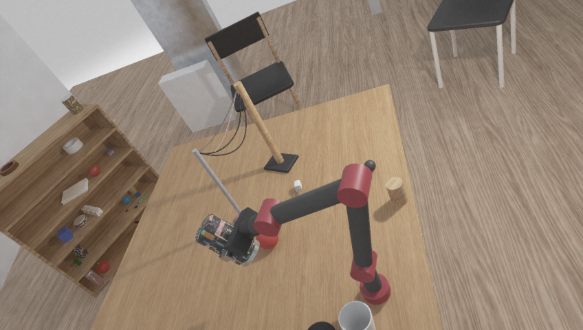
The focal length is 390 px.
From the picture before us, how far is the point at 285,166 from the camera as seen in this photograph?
58.76 inches

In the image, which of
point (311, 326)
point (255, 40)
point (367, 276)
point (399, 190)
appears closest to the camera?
point (367, 276)

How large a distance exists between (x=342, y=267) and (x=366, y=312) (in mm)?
194

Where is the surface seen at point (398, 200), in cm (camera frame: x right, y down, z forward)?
(31.7, 10.5, 115.1)

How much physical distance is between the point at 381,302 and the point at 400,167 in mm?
478

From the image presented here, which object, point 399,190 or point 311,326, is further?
point 399,190

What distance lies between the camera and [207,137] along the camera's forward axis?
6.267 feet

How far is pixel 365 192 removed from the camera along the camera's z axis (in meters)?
0.692

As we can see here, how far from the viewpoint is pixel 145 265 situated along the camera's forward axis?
142.3cm

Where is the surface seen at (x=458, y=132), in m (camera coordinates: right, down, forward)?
(1.002, -0.196, 2.334)

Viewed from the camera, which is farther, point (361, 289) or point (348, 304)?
point (361, 289)

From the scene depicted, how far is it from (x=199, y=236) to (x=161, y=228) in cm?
63.4

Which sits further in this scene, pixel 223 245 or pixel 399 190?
pixel 399 190

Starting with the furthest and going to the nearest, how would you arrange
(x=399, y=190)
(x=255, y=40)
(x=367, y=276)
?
(x=255, y=40) → (x=399, y=190) → (x=367, y=276)

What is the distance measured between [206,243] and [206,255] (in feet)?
1.250

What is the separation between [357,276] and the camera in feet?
2.992

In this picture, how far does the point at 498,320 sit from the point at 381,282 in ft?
2.847

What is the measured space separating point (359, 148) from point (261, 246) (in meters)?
0.510

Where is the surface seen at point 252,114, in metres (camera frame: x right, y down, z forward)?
(-0.137, -0.178, 1.366)

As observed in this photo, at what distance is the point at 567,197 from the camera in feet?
5.852

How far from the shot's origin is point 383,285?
0.974 meters

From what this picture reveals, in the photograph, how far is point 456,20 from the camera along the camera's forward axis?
235.4 cm

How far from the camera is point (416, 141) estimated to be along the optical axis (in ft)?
7.906
